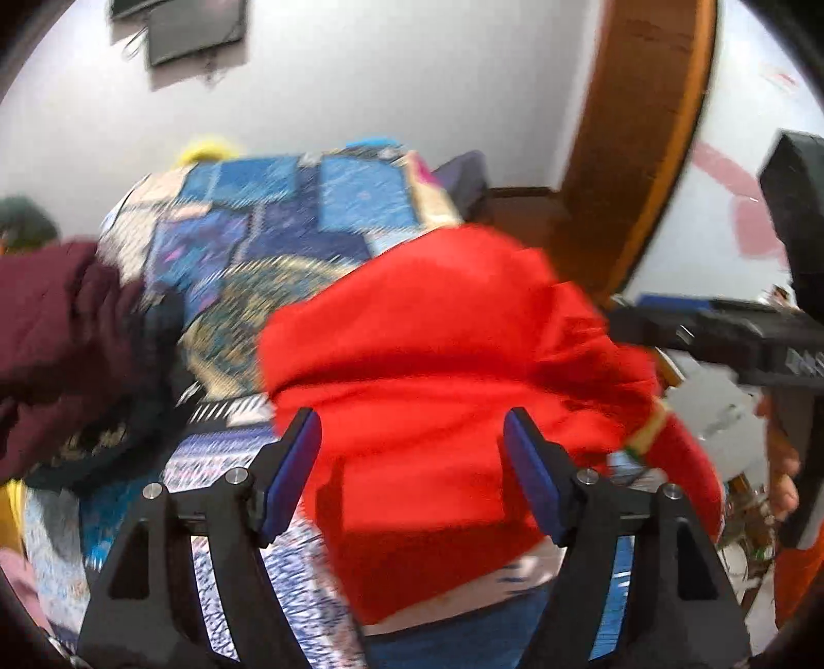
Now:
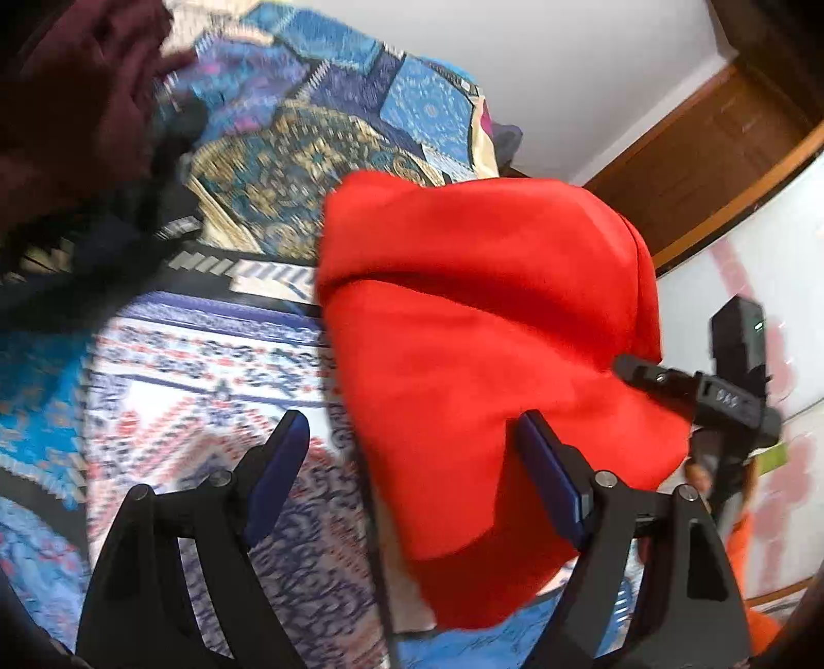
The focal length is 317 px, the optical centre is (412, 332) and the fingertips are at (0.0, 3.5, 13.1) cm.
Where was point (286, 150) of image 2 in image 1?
[236, 312]
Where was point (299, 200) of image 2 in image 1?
[253, 347]
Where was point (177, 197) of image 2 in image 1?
[181, 374]
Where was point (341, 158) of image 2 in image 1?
[270, 302]
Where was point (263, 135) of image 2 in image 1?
[219, 305]
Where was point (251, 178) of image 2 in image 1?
[222, 342]
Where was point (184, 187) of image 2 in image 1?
[183, 365]
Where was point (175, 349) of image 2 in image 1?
[207, 468]
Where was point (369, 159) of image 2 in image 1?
[290, 293]
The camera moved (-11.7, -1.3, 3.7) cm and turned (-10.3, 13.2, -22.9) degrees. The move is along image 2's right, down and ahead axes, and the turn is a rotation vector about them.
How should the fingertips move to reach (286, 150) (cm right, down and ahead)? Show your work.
In image 1: (236, 312)
Lens distortion: too large to triangulate
Depth by eye ≈ 19.3 cm
Right of the camera ≈ -9.4 cm
Down from the camera ≈ -13.5 cm
From the fingertips = (right, down, depth) - fingertips = (-9.4, -13.5, 19.3) - (0.0, 3.5, 13.1) = (-9.4, -17.0, 6.2) cm
Would closing now pinch that exact spot? no
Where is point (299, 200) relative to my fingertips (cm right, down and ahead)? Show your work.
In image 1: (253, 347)
Lens distortion: too large to triangulate
Depth by eye ≈ 19.3 cm
Right of the camera ≈ -7.7 cm
Down from the camera ≈ -9.0 cm
From the fingertips = (right, down, depth) - fingertips = (-7.7, -9.0, 19.3) - (0.0, 3.5, 13.1) = (-7.7, -12.5, 6.2) cm
Would closing now pinch that exact spot? no
